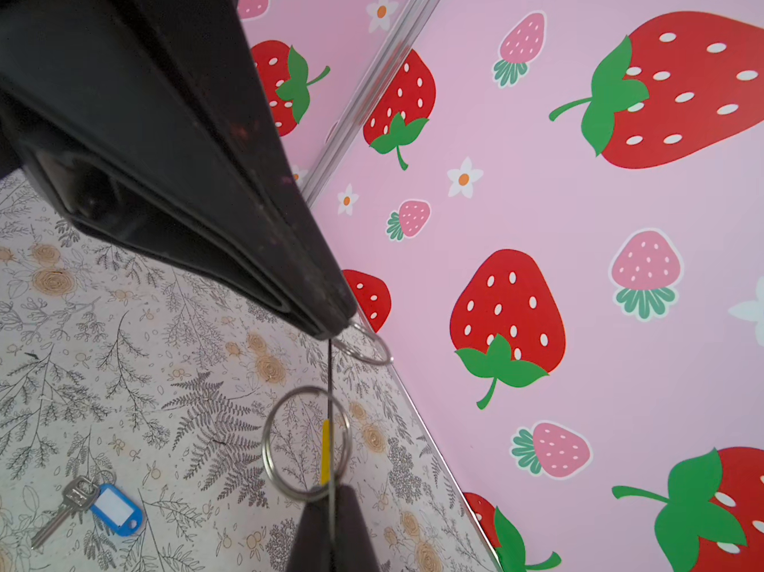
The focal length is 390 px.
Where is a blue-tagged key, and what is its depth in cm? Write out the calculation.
Pixel: (123, 516)
Edges: (98, 496), (138, 529)
Span in pixels = sqrt((138 - 98)^2 + (529 - 496)^2) = 52 px
True span: about 4.2 cm
Depth = focal length * true span / span in pixels = 390 * 4.2 / 52 = 31.5 cm
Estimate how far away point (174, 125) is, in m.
0.07
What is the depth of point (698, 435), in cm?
41.5
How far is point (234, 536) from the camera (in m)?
0.36
